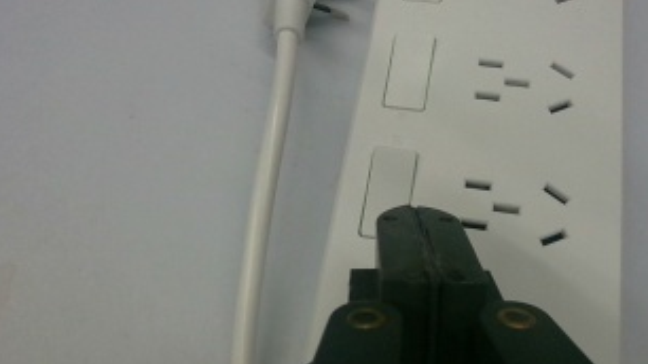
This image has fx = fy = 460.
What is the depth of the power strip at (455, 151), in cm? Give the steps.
True size ~ 8.2 cm
Edges: (350, 138), (621, 173)
Apparent size = sqrt((621 - 350)**2 + (173 - 138)**2) = 273 px
Distance = focal length * true size / apparent size = 460 * 8.2 / 273 = 13.8 cm
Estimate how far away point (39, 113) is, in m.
0.186
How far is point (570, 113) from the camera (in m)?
0.143
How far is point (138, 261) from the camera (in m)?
0.163
